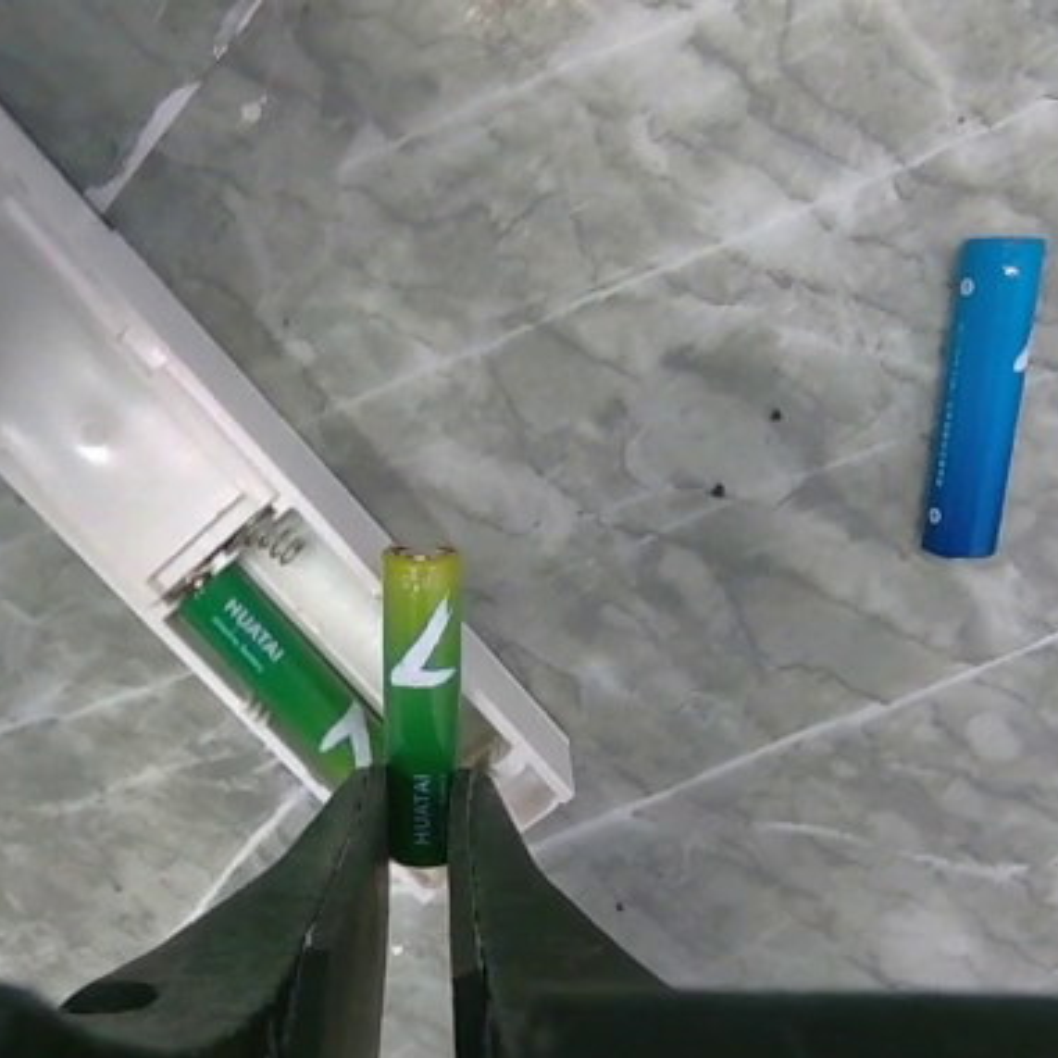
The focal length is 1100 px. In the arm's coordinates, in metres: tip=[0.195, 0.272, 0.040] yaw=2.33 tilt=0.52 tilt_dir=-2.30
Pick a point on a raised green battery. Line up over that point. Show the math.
Raised green battery: pixel (420, 681)
Spot straight below the gripper: (434, 711)
Gap right in the image ≈ 0.001 m
Gap up in the image ≈ 0.018 m
Image right, in the arm's axes = (cos(yaw), sin(yaw)) = (cos(2.33), sin(2.33)) = (-0.688, 0.725)
Image up, in the arm's axes = (-sin(yaw), cos(yaw)) = (-0.725, -0.688)
Move = gap right · image right + gap up · image up = 0.001 · (-0.688, 0.725) + 0.018 · (-0.725, -0.688) = (-0.014, -0.012) m
New position = tip + move = (0.195, 0.272) + (-0.014, -0.012) = (0.181, 0.260) m
Distance to move = √((-0.014)² + (-0.012)²) = 0.018 m
Lined up before the move (within 0.02 m)? 0.018 < 0.02, so yes
